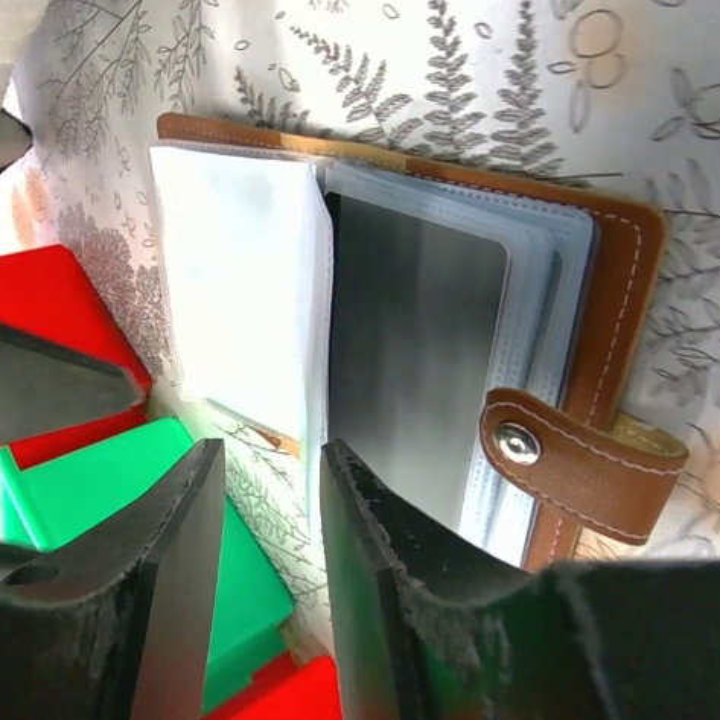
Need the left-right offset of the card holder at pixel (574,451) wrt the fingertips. right 6.0 centimetres
